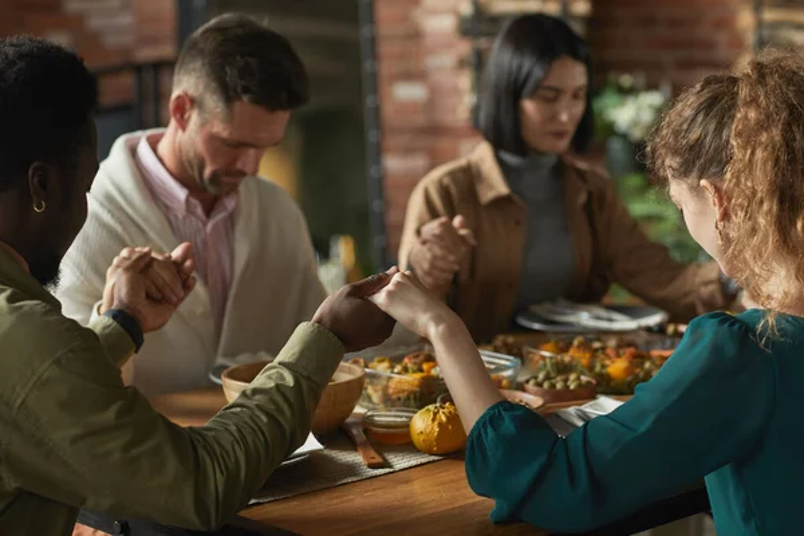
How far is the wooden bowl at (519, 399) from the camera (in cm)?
186.5
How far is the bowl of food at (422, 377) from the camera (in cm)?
192.1
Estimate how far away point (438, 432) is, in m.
1.79
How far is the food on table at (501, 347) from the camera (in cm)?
219.3
